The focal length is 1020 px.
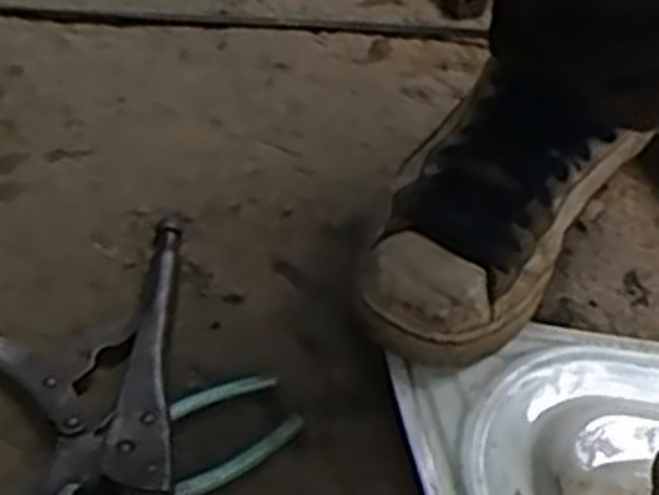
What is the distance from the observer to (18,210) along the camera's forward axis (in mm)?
634

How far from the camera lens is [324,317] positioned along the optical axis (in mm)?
594

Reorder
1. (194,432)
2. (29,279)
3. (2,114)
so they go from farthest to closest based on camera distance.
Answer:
1. (2,114)
2. (29,279)
3. (194,432)

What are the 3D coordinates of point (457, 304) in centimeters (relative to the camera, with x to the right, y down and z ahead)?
(6.7, 3.0, 53.8)

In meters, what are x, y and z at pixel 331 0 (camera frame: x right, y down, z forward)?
(0.001, -0.183, 0.774)

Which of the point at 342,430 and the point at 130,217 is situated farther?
the point at 130,217

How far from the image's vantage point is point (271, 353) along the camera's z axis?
22.68 inches

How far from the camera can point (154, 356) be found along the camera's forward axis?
543 mm

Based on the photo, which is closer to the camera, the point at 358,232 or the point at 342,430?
the point at 342,430

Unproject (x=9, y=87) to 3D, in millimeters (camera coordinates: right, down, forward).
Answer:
(-220, -110, 709)

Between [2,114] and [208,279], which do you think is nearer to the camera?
[208,279]

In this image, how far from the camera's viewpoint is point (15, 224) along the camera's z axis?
625mm

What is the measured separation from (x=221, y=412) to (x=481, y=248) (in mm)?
168

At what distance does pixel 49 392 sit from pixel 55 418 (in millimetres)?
16

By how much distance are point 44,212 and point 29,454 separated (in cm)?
16.9

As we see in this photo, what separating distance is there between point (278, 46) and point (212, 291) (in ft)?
0.735

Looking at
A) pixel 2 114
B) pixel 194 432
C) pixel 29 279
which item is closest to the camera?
pixel 194 432

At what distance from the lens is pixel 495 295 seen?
1.818 ft

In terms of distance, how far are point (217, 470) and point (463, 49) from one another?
14.81 inches

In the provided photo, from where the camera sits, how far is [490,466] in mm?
517

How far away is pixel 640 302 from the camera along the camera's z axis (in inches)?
24.22

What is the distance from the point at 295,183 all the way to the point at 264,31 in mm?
148

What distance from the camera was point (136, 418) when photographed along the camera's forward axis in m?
0.515
